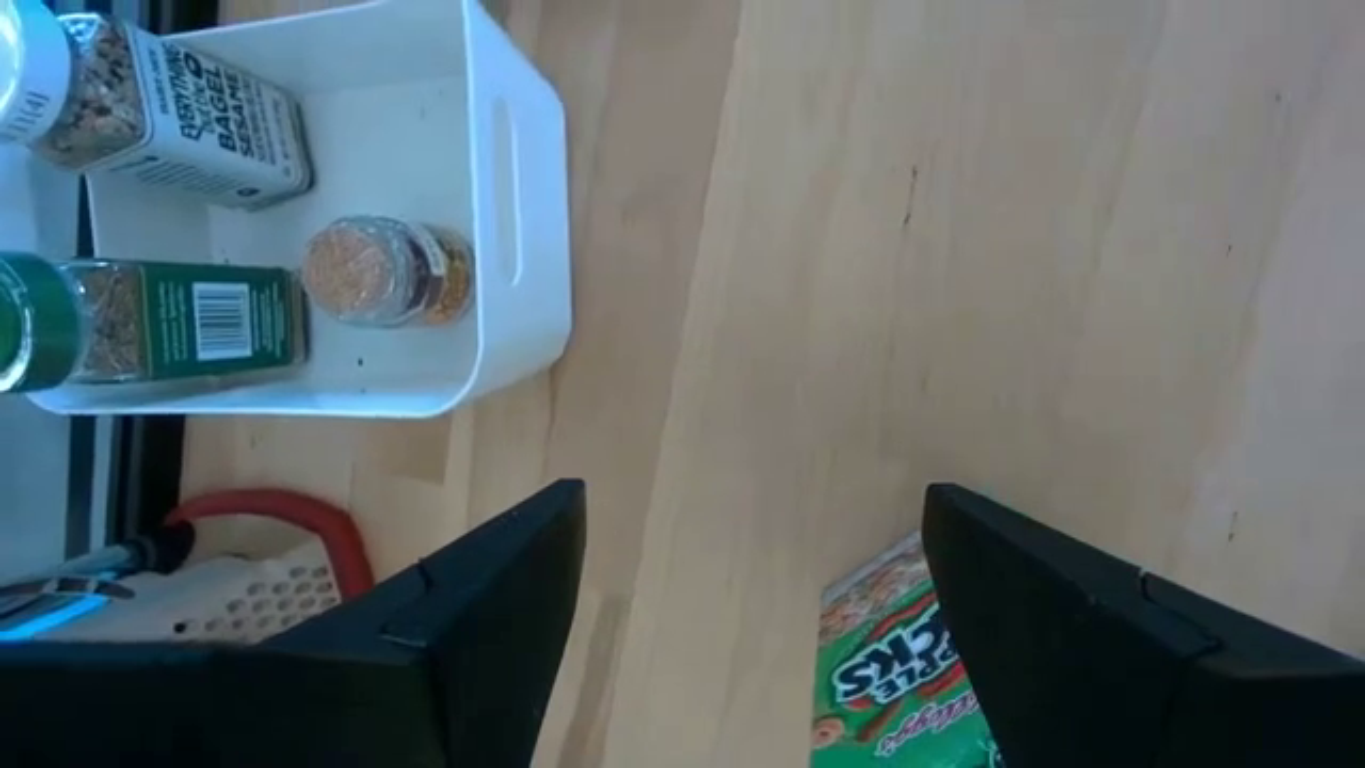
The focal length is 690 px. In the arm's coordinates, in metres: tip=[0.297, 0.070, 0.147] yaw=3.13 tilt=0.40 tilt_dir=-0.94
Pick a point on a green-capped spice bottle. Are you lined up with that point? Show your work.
Green-capped spice bottle: at (107, 321)
Spot straight below the gripper: (818, 426)
Error right in the picture ≈ -0.223 m
Error up in the picture ≈ 0.039 m
Picture right, in the arm's axes = (cos(yaw), sin(yaw)) = (cos(3.13), sin(3.13)) = (-1.000, 0.012)
Picture up, in the arm's axes = (-sin(yaw), cos(yaw)) = (-0.012, -1.000)
Move = error right × picture right + error up × picture up = -0.223 × (-1.000, 0.012) + 0.039 × (-0.012, -1.000) = (0.223, -0.042) m
Target = tip + move = (0.297, 0.070) + (0.223, -0.042) = (0.520, 0.028) m
Length of the move = √(0.223² + (-0.042)²) = 0.227 m
Lined up (within 0.02 m)? 0.227 ≥ 0.02, so no
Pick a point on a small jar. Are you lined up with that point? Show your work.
Small jar: at (387, 265)
Spot straight below the gripper: (818, 426)
Error right in the picture ≈ -0.140 m
Error up in the picture ≈ 0.058 m
Picture right, in the arm's axes = (cos(yaw), sin(yaw)) = (cos(3.13), sin(3.13)) = (-1.000, 0.012)
Picture up, in the arm's axes = (-sin(yaw), cos(yaw)) = (-0.012, -1.000)
Move = error right × picture right + error up × picture up = -0.140 × (-1.000, 0.012) + 0.058 × (-0.012, -1.000) = (0.139, -0.060) m
Target = tip + move = (0.297, 0.070) + (0.139, -0.060) = (0.436, 0.010) m
Length of the move = √(0.139² + (-0.060)²) = 0.151 m
Lined up (within 0.02 m)? 0.151 ≥ 0.02, so no
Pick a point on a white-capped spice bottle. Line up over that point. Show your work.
White-capped spice bottle: at (131, 107)
Spot straight below the gripper: (818, 426)
Error right in the picture ≈ -0.216 m
Error up in the picture ≈ 0.110 m
Picture right, in the arm's axes = (cos(yaw), sin(yaw)) = (cos(3.13), sin(3.13)) = (-1.000, 0.012)
Picture up, in the arm's axes = (-sin(yaw), cos(yaw)) = (-0.012, -1.000)
Move = error right × picture right + error up × picture up = -0.216 × (-1.000, 0.012) + 0.110 × (-0.012, -1.000) = (0.215, -0.113) m
Target = tip + move = (0.297, 0.070) + (0.215, -0.113) = (0.512, -0.043) m
Length of the move = √(0.215² + (-0.113)²) = 0.243 m
Lined up before moving (within 0.02 m)? 0.243 ≥ 0.02, so no
